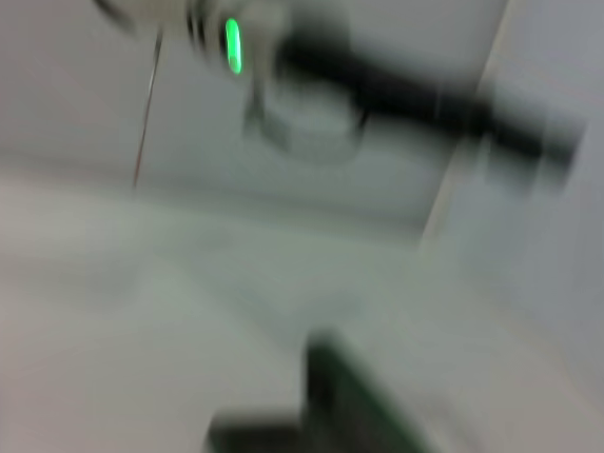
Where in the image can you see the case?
[346,427]

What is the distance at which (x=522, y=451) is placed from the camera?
18.78 inches

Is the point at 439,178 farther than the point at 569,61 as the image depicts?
Yes

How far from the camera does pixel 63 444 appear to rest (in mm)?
355

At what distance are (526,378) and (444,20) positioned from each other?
1.318 ft

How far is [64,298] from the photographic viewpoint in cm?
50.6

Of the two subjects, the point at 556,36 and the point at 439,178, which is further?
the point at 439,178

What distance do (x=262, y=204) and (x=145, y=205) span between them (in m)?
0.136

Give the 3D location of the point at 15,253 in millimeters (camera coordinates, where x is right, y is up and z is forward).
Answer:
(-252, -24, 563)

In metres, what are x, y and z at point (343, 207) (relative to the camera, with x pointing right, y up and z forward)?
(0.051, 0.024, 0.794)

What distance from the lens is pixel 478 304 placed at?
72.6 cm

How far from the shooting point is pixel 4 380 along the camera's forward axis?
15.41 inches

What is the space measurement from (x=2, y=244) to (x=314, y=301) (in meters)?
0.293

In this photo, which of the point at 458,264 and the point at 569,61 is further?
the point at 458,264

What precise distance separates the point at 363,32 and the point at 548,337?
1.238 feet

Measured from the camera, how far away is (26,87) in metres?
0.657

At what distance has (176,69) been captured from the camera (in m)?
0.682

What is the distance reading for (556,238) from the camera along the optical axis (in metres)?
0.621
